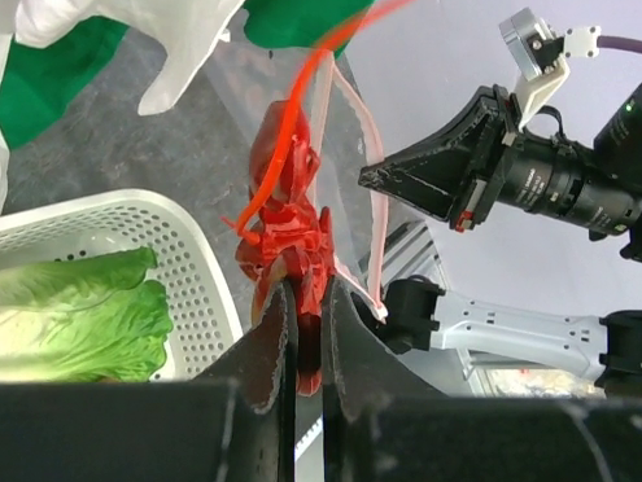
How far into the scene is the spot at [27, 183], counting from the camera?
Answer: 44.5 cm
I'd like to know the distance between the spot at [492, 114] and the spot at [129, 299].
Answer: 30.2 cm
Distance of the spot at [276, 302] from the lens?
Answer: 12.4 cm
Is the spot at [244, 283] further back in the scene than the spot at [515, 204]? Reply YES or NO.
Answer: YES
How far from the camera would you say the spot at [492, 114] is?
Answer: 35.5 cm
